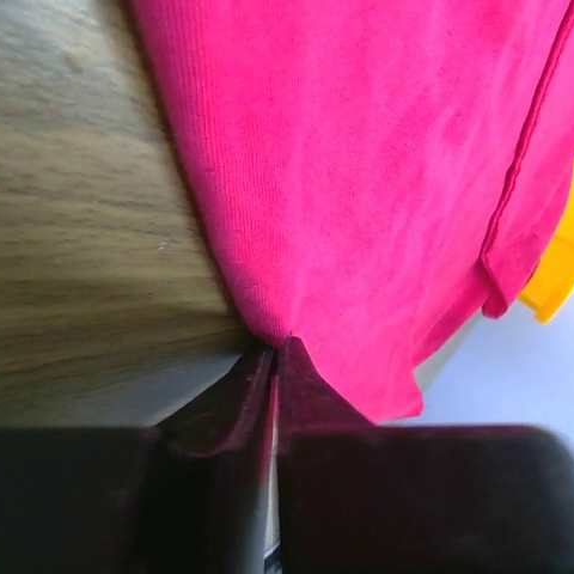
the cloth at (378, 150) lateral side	right
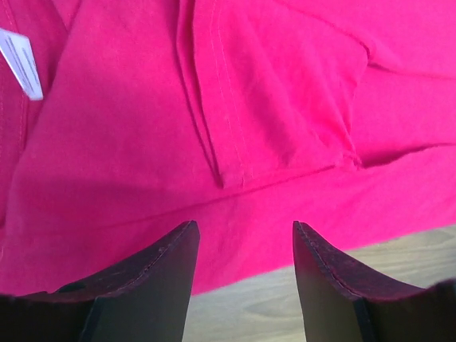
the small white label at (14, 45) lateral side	left
